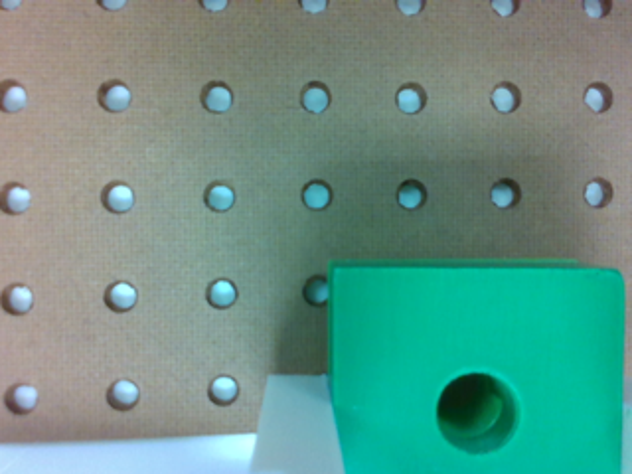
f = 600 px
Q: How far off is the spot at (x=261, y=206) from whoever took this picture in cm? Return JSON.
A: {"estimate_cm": 15.2}
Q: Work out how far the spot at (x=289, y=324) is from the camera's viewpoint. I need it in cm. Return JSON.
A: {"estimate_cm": 15.4}
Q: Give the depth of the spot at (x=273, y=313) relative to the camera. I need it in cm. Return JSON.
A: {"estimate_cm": 15.3}
